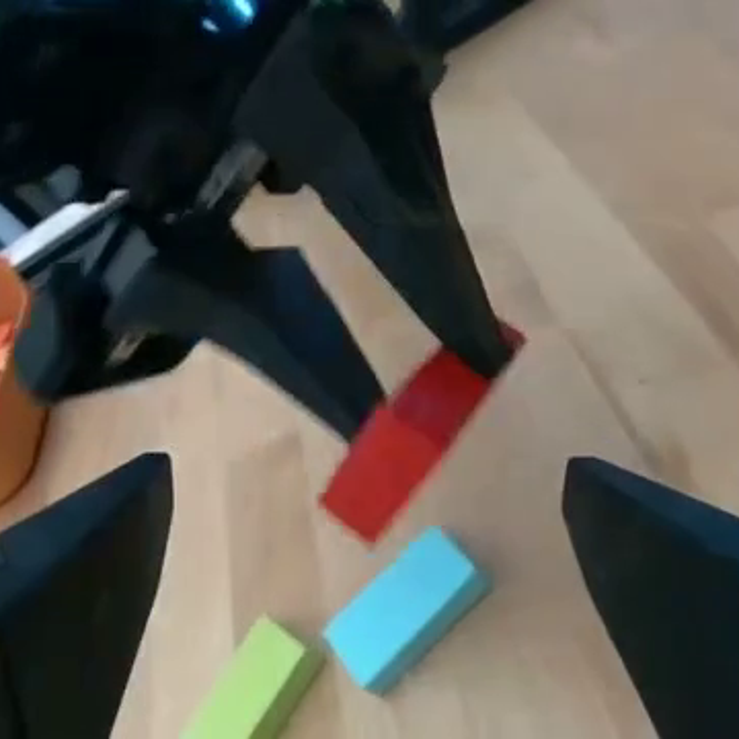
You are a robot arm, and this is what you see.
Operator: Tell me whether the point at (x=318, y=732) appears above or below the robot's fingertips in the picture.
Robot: below
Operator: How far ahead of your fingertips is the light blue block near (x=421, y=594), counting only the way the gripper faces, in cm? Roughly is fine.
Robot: 11 cm
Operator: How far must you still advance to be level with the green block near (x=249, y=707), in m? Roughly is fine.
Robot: 0.10 m
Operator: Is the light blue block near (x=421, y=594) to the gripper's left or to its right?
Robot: right
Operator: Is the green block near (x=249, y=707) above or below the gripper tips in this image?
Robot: below
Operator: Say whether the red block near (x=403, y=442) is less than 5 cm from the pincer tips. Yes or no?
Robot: yes
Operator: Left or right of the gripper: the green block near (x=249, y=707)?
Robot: left
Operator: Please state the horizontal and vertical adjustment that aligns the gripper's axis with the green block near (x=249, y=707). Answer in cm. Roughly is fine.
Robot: left by 4 cm; down by 15 cm
